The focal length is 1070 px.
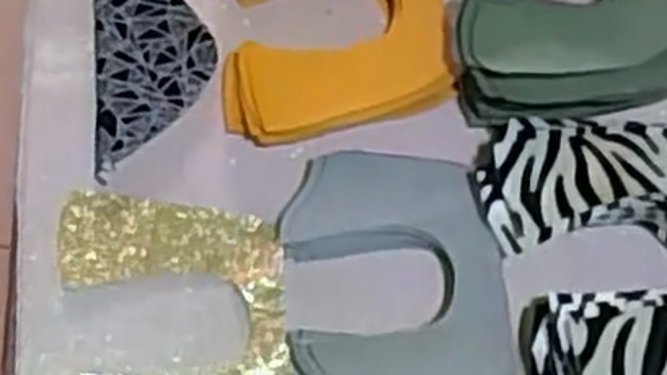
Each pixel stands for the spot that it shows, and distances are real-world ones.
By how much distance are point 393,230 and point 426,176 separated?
0.039 meters

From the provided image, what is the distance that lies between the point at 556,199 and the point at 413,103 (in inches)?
4.04

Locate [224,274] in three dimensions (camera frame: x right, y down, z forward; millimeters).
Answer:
(-62, 49, 599)

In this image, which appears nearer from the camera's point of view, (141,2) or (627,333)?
(627,333)

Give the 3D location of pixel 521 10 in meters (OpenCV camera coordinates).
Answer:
(0.106, -0.101, 0.629)

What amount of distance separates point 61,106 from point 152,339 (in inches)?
5.91

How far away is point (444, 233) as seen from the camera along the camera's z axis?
60.8cm

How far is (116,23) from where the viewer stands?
2.077 feet

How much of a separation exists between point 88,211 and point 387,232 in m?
0.169

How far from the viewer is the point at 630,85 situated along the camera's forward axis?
631mm

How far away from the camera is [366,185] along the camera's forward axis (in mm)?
613

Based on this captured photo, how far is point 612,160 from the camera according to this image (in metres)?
0.614

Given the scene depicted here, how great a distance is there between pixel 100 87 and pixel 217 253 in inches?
4.72

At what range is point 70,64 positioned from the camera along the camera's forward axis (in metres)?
0.636

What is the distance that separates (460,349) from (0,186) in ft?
2.943

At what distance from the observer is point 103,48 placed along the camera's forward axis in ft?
2.063

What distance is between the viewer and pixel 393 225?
0.607 meters

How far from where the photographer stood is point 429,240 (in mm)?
607

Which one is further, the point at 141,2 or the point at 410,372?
the point at 141,2

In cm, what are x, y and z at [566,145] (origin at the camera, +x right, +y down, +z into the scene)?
(12.7, -2.2, 60.6)
